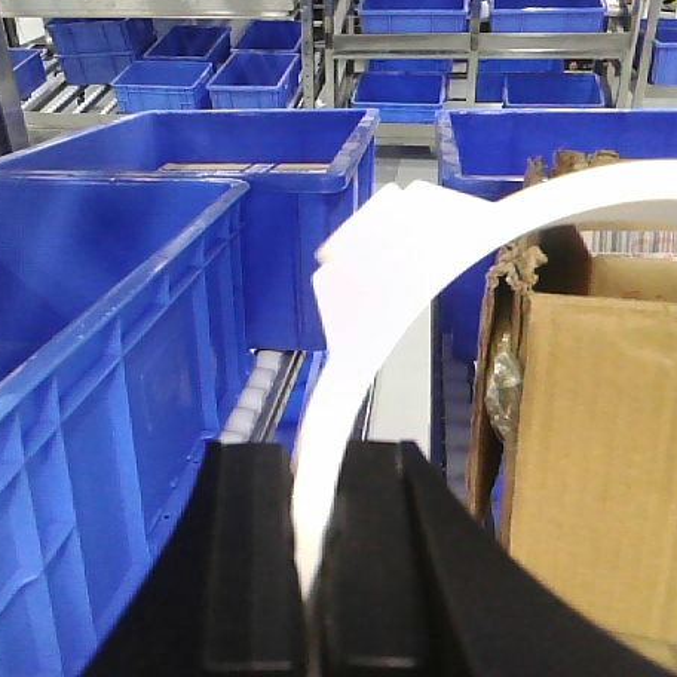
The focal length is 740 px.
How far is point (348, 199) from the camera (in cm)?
65.6
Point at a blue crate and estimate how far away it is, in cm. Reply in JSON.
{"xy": [45, 358], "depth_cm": 28.3}
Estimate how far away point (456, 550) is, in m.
0.082
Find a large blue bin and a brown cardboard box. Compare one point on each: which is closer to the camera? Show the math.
Large blue bin: pixel (486, 146), depth ≈ 94.8 cm
Brown cardboard box: pixel (645, 499), depth ≈ 30.2 cm
Depths: 30.2 < 94.8
Answer: brown cardboard box
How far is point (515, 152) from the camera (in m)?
0.943
